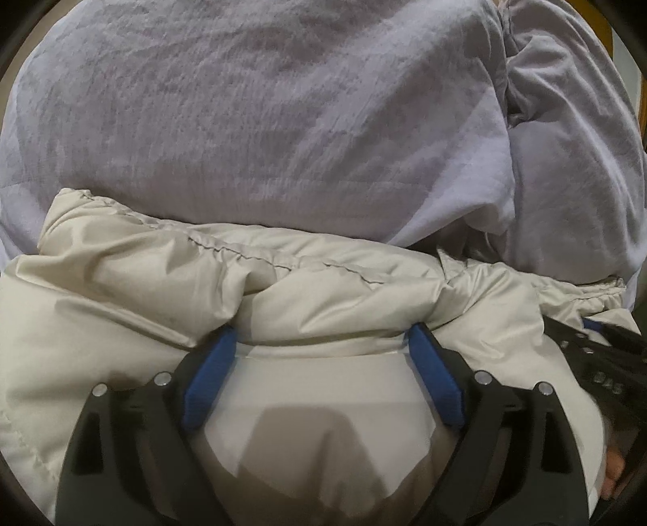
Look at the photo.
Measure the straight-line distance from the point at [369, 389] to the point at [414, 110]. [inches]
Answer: 6.1 in
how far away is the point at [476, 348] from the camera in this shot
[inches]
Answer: 4.0 in
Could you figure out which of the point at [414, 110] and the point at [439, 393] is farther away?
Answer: the point at [414, 110]
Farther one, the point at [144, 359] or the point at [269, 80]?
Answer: the point at [269, 80]
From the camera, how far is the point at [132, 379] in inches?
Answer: 2.8 in
